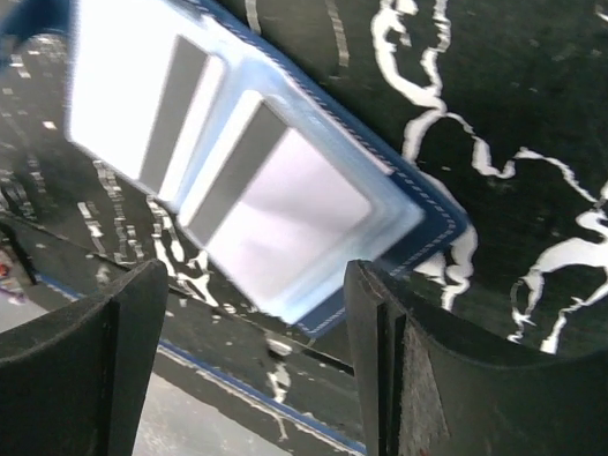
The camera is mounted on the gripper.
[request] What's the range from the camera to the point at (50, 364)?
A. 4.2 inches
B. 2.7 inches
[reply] B. 2.7 inches
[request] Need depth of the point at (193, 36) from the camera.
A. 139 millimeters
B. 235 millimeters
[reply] A. 139 millimeters
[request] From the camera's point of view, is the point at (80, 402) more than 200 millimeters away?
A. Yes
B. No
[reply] B. No
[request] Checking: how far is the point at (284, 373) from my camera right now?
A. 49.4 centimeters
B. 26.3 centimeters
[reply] B. 26.3 centimeters
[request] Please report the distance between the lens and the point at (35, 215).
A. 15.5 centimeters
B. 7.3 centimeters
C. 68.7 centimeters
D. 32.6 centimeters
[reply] D. 32.6 centimeters
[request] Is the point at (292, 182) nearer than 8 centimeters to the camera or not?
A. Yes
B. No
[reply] B. No
